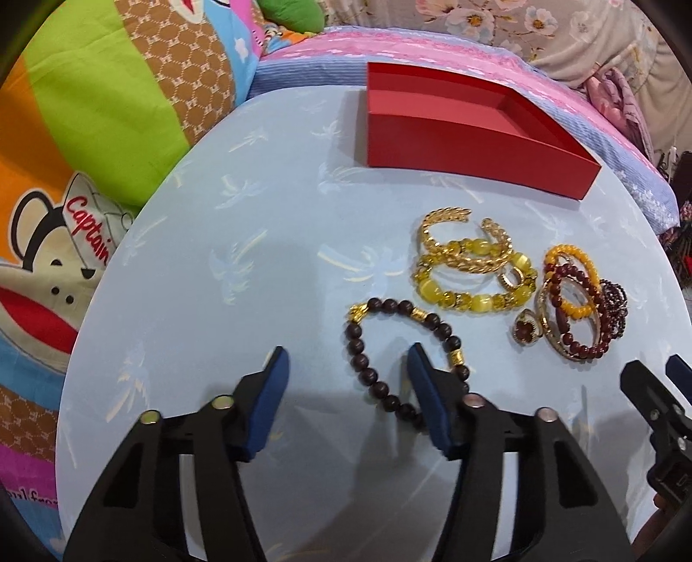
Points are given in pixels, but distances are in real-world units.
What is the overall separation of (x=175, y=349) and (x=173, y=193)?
157 millimetres

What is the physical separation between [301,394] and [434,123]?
0.646 feet

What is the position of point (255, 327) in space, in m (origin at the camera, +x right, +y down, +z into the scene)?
(-0.047, 0.024, 0.132)

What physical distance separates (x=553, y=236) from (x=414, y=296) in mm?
141

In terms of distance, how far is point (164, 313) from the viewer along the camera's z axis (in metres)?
0.136

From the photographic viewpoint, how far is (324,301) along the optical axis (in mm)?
140

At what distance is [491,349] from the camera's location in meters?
0.123

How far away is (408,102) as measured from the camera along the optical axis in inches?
11.71

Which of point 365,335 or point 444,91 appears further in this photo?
point 444,91

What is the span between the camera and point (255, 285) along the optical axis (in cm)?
14.6

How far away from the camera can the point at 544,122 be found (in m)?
0.228

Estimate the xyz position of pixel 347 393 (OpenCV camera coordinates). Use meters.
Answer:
(0.000, 0.051, 0.114)

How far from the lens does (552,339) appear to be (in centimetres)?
12.1

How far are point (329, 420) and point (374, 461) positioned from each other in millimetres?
28

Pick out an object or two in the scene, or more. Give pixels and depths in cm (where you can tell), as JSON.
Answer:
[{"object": "dark brown bead bracelet", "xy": [368, 376]}, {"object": "gold ring", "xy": [525, 330]}, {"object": "round light-blue table", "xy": [216, 268], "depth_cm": 15.2}, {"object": "yellow stone bracelet", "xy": [471, 298]}, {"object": "empty red box", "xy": [471, 138], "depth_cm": 17.0}]

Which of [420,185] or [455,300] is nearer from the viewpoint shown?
[455,300]

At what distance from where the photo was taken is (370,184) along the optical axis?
19.2 centimetres

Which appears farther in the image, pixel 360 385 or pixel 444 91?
pixel 444 91
